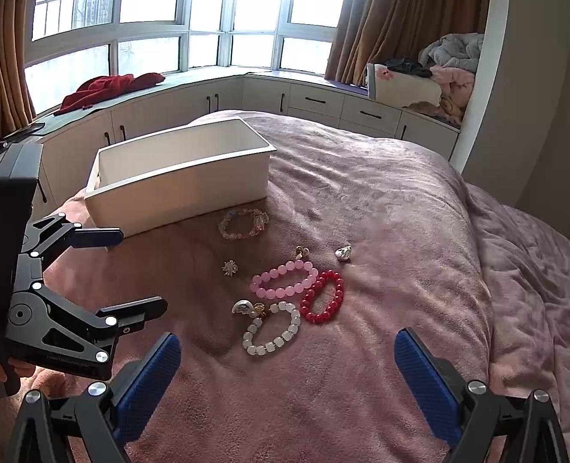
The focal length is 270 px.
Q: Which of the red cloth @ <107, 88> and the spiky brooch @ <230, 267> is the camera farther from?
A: The red cloth is further away.
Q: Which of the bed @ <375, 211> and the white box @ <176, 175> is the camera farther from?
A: The bed is further away.
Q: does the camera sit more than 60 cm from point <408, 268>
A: Nope
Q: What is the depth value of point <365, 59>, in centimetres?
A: Close to 158.3 cm.
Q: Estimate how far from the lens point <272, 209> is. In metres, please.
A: The depth is 0.436 m.
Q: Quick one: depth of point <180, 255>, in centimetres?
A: Maybe 34.8 cm.
